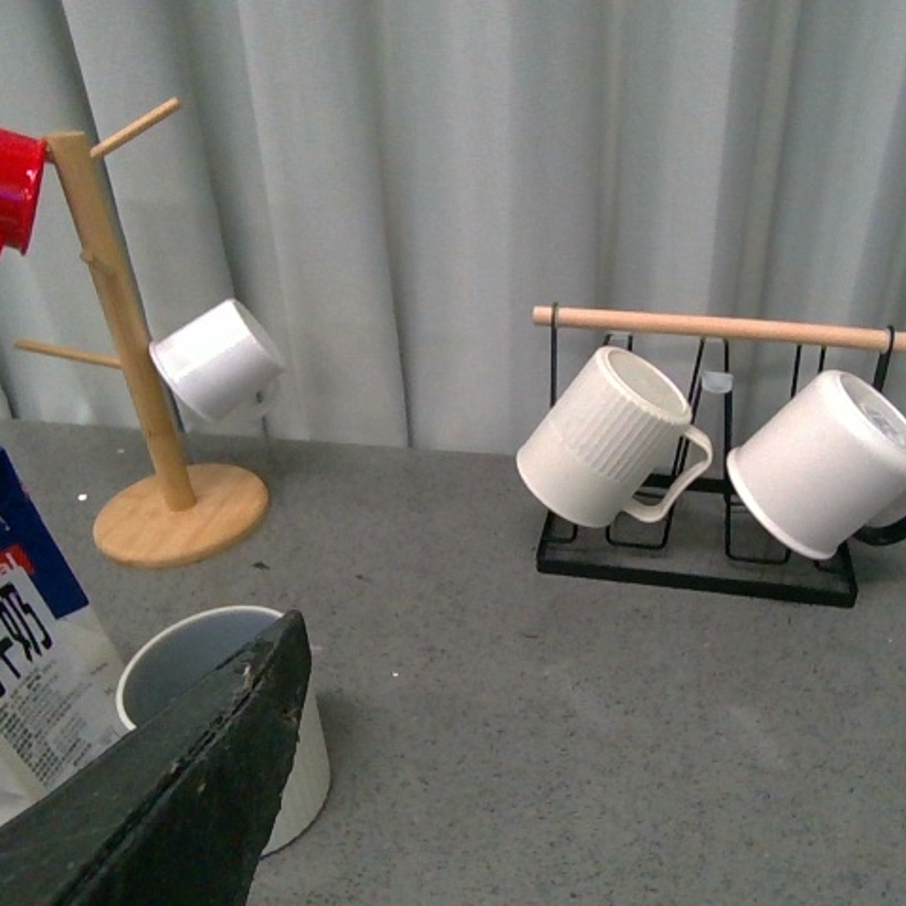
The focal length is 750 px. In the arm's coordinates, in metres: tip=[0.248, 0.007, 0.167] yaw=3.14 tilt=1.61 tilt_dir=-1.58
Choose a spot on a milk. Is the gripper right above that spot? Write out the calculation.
Milk: at (4, 654)
Spot straight below the gripper: below the image
Gap right in the image ≈ -0.228 m
Gap up in the image ≈ 0.151 m
Image right, in the arm's axes = (cos(yaw), sin(yaw)) = (cos(3.14), sin(3.14)) = (-1.000, 0.002)
Image up, in the arm's axes = (-sin(yaw), cos(yaw)) = (-0.002, -1.000)
Move = gap right × image right + gap up × image up = -0.228 × (-1.000, 0.002) + 0.151 × (-0.002, -1.000) = (0.228, -0.151) m
New position = tip + move = (0.248, 0.007) + (0.228, -0.151) = (0.476, -0.144) m
Distance to move = √(0.228² + (-0.151)²) = 0.273 m
Lined up (within 0.02 m)? 0.273 ≥ 0.02, so no
